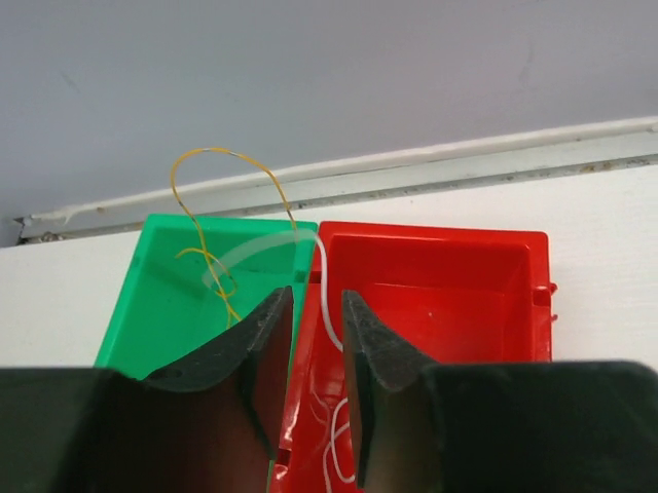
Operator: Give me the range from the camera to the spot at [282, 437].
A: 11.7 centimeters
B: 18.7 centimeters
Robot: B: 18.7 centimeters
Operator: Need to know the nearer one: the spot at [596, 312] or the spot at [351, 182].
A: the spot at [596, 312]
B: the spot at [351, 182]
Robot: A: the spot at [596, 312]
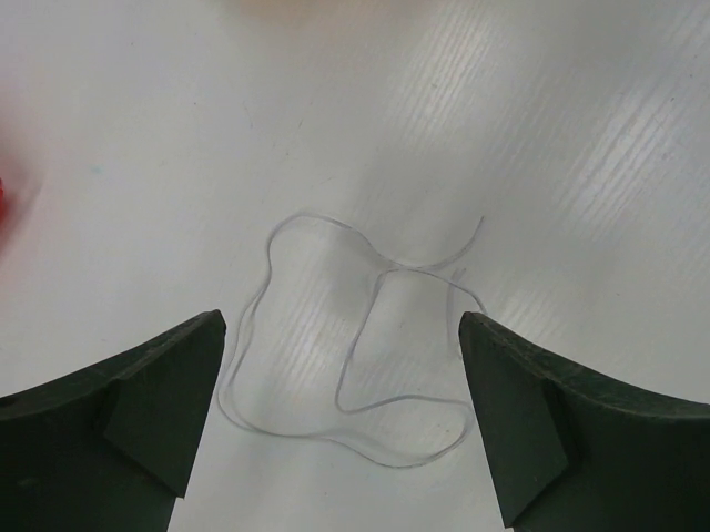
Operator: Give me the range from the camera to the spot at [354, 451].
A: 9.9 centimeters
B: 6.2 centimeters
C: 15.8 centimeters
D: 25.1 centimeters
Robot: D: 25.1 centimeters
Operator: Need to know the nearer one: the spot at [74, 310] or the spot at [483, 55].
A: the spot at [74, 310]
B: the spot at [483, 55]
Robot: B: the spot at [483, 55]
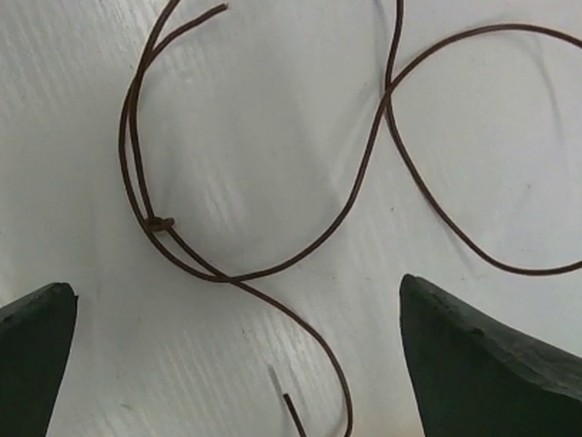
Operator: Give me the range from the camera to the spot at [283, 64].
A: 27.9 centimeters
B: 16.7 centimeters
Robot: B: 16.7 centimeters
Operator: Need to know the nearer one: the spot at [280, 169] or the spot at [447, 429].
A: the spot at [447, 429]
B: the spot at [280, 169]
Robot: A: the spot at [447, 429]
